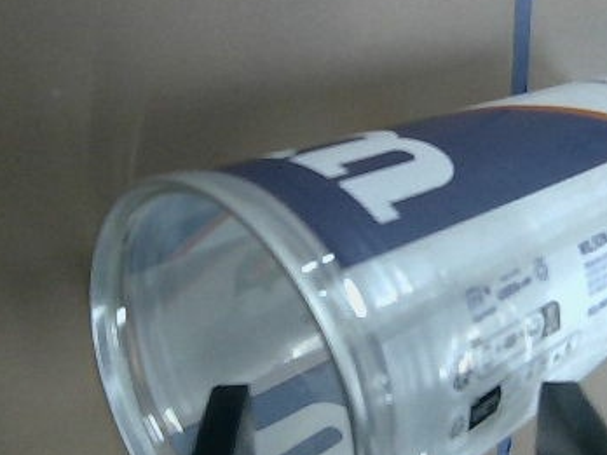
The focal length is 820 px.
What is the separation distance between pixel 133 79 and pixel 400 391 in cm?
8.3

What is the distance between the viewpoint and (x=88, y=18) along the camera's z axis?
15.4 centimetres

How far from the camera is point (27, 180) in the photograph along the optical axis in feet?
0.503

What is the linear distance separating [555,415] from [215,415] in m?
0.057

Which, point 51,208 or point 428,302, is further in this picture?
point 51,208

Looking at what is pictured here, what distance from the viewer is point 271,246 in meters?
0.124

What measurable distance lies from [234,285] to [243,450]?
0.175ft

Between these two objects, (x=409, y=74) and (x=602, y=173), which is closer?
(x=602, y=173)

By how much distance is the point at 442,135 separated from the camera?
167mm

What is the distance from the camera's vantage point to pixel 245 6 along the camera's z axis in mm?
179

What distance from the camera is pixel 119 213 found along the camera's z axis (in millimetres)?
156

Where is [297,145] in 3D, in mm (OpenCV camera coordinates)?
(-1, -20, 201)

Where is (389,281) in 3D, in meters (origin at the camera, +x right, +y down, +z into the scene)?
(0.014, 0.009, 0.128)

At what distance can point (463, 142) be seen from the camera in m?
0.164

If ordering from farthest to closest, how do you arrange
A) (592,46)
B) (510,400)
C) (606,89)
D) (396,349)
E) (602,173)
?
(592,46)
(606,89)
(602,173)
(510,400)
(396,349)

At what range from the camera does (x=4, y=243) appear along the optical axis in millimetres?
153

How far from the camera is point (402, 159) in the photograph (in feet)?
0.498

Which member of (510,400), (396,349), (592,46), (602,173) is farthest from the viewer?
(592,46)

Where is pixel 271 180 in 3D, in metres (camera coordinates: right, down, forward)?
(-0.005, -0.008, 0.137)

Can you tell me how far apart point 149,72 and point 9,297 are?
5.2 centimetres

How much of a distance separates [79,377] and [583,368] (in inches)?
4.22

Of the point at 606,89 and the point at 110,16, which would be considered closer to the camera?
the point at 110,16
